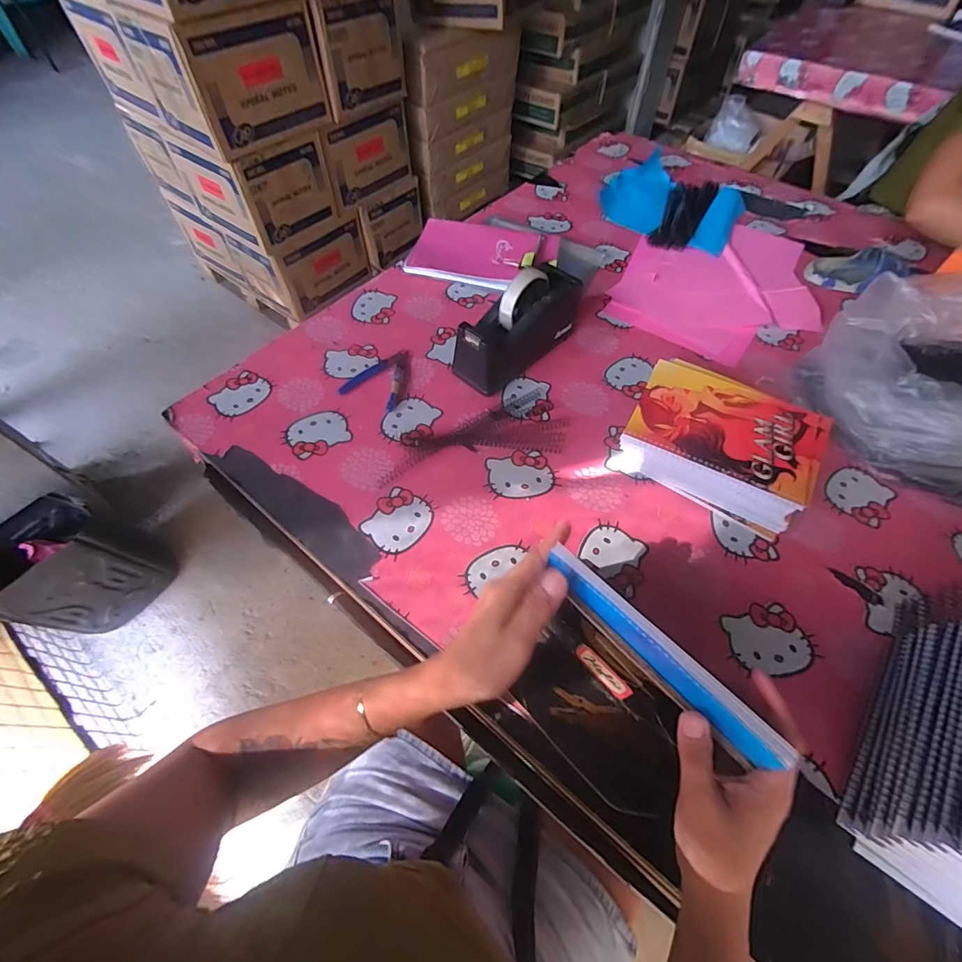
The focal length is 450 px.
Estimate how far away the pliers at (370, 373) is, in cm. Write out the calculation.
Edge pixels: (340, 395), (407, 351)
Actual span across the line of sight ~ 11.7 cm
Span in pixels = sqrt((407 - 340)**2 + (395 - 351)**2) = 80 px
Distance = focal length * actual span / span in pixels = 450 * 11.7 / 80 = 65.8 cm
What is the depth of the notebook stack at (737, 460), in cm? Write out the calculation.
Edge pixels: (638, 402), (814, 487)
Actual span across the line of sight ~ 24.3 cm
Span in pixels = sqrt((814 - 638)**2 + (487 - 402)**2) = 195 px
Distance = focal length * actual span / span in pixels = 450 * 24.3 / 195 = 56.1 cm
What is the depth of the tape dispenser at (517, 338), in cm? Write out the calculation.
Edge pixels: (460, 379), (575, 277)
Actual span across the line of sight ~ 21.8 cm
Span in pixels = sqrt((575 - 460)**2 + (379 - 277)**2) = 154 px
Distance = focal length * actual span / span in pixels = 450 * 21.8 / 154 = 63.7 cm
